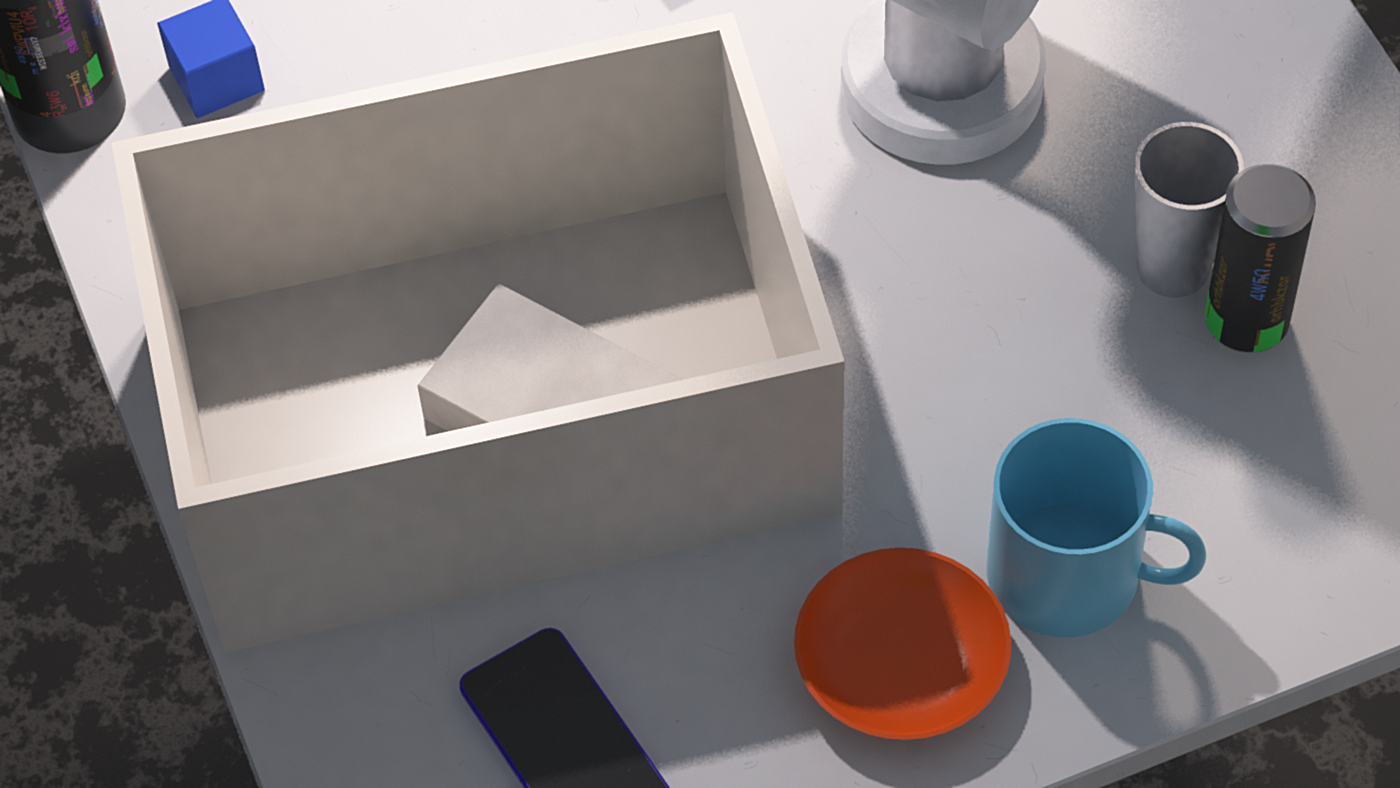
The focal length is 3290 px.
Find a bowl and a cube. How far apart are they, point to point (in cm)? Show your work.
Bowl: pixel (902, 643), depth: about 194.5 cm
Cube: pixel (211, 56), depth: about 213.9 cm
Offset across the image: about 57.0 cm
Depth offset = 213.9 - 194.5 = 19.4 cm
Straight-line distance = sqrt(offset across the image^2 + depth offset^2) = sqrt(57.0^2 + 19.4^2) = 60.2 cm
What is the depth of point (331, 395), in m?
2.05
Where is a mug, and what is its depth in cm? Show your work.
Pixel: (1076, 509)
Edges: (1018, 435), (1124, 611)
Apparent size = sqrt((1124 - 1018)^2 + (611 - 435)^2) = 205 px
True size: about 12.5 cm
Distance = focal length * true size / apparent size = 3290 * 12.5 / 205 = 200.6 cm
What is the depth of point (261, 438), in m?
2.04
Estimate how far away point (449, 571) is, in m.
1.94
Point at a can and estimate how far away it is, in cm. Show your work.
Pixel: (1259, 257)
Edges: (1216, 249), (1302, 267)
Apparent size = sqrt((1302 - 1216)^2 + (267 - 249)^2) = 88 px
True size: about 5.2 cm
Distance = focal length * true size / apparent size = 3290 * 5.2 / 88 = 194.4 cm
